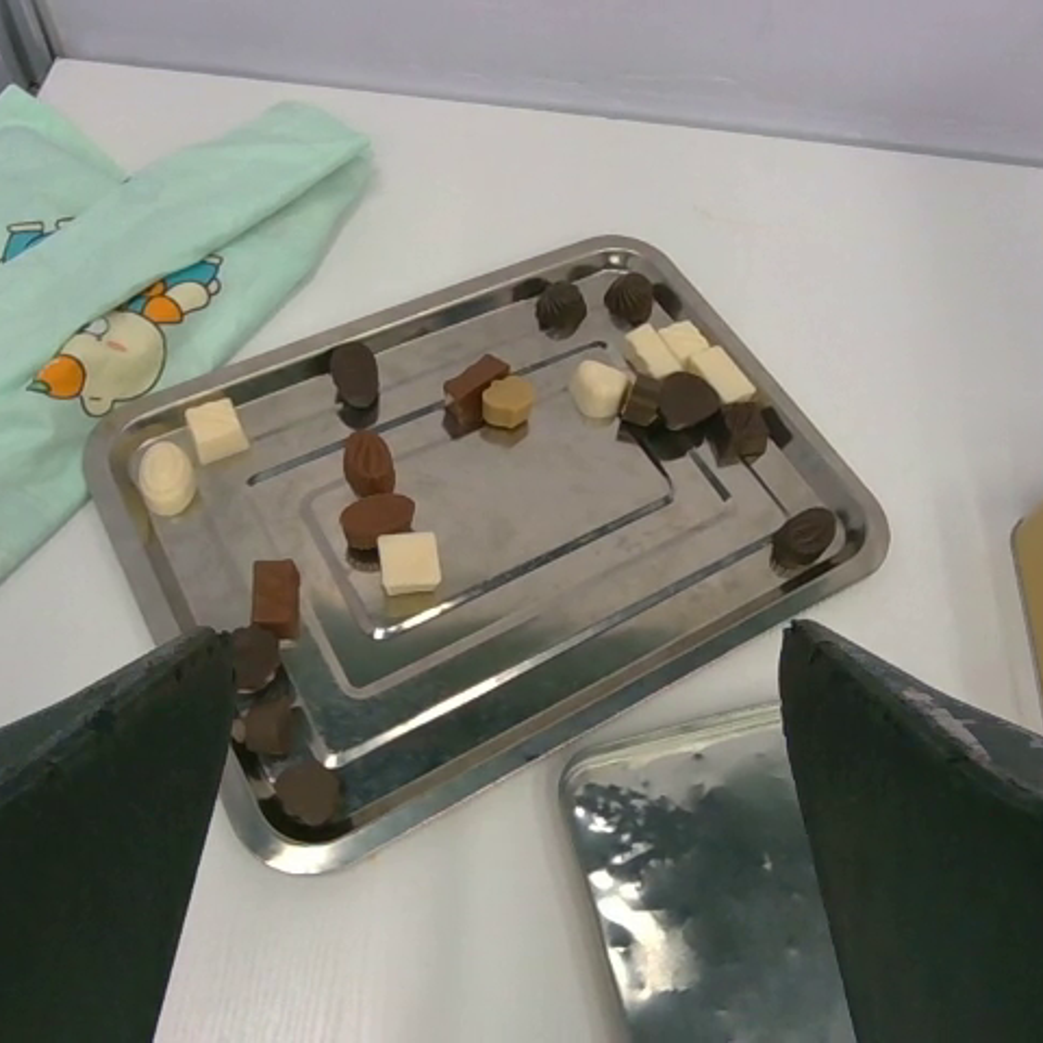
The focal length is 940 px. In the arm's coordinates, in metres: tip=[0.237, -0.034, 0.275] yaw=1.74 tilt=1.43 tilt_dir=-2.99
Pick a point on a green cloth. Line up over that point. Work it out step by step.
Green cloth: at (16, 283)
Where the gripper would land: (462, 919)
Gap right in the image ≈ -0.236 m
Gap up in the image ≈ 0.298 m
Image right, in the arm's axes = (cos(yaw), sin(yaw)) = (cos(1.74), sin(1.74)) = (-0.168, 0.986)
Image up, in the arm's axes = (-sin(yaw), cos(yaw)) = (-0.986, -0.168)
Move = gap right × image right + gap up × image up = -0.236 × (-0.168, 0.986) + 0.298 × (-0.986, -0.168) = (-0.254, -0.283) m
Target = tip + move = (0.237, -0.034) + (-0.254, -0.283) = (-0.017, -0.317) m
Length of the move = √((-0.254)² + (-0.283)²) = 0.380 m
Lined up to begin with (within 0.02 m)? 0.380 ≥ 0.02, so no
